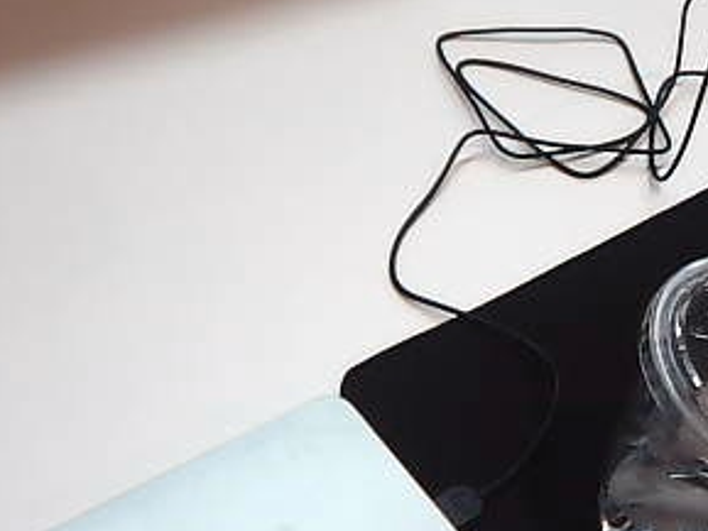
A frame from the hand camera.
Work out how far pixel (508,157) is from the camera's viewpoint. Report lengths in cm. About 59cm.
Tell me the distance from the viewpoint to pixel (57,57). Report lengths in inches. About 24in.
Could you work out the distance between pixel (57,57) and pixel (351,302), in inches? About 9in.
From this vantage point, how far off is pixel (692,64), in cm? About 66cm.
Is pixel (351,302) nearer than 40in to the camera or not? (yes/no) Yes.
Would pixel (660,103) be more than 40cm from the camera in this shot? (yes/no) Yes.
